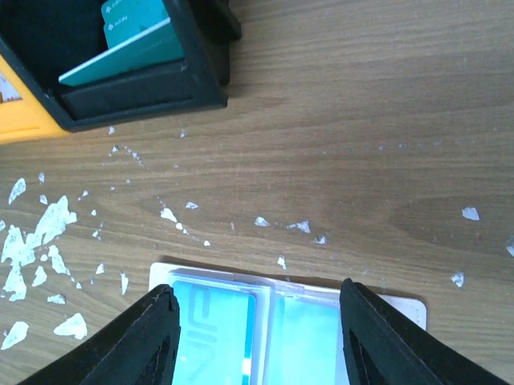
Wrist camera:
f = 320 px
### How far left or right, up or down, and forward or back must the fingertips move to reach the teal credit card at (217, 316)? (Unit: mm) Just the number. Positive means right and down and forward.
-24, 70, 58

